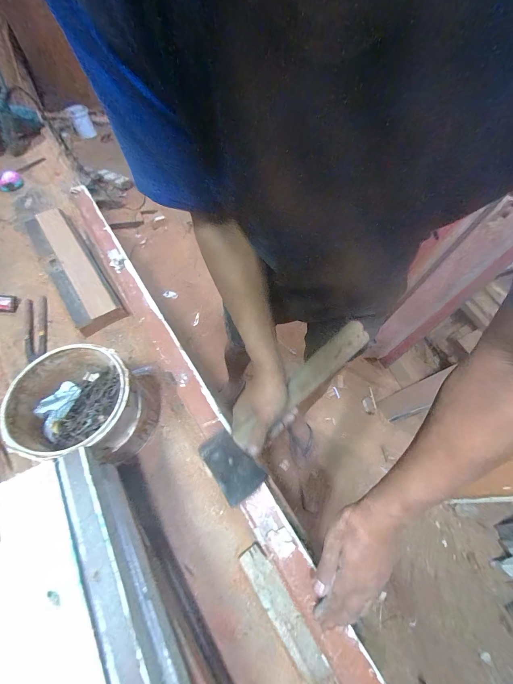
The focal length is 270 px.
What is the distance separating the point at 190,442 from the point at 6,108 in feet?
4.286

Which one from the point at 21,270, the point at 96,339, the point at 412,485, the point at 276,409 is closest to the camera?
the point at 412,485

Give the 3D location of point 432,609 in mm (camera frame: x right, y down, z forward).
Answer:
(603, 917, 937)

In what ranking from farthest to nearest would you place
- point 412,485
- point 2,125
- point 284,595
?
1. point 2,125
2. point 284,595
3. point 412,485

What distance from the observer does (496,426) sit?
255 millimetres

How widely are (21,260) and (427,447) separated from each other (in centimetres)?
106.3

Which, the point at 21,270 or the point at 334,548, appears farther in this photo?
the point at 21,270

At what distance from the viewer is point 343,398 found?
4.168 ft

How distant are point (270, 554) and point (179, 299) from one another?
133.4cm

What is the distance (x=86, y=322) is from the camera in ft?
2.117

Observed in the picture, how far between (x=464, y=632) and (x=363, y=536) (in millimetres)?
1069

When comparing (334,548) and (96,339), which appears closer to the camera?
(334,548)

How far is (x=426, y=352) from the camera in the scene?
1344 millimetres

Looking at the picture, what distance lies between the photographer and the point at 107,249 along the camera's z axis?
2.202 ft

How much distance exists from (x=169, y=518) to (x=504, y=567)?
118.1 cm

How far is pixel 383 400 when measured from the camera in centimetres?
126.2

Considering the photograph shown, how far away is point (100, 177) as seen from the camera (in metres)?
2.222

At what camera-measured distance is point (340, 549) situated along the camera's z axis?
336 millimetres

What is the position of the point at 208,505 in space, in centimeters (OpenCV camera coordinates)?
(-9.3, 31.7, 52.9)

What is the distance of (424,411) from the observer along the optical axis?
1.180 meters

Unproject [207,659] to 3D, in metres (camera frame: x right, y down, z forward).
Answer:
(-0.071, 0.459, 0.395)

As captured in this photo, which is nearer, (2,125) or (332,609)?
(332,609)

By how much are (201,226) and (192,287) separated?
1236mm
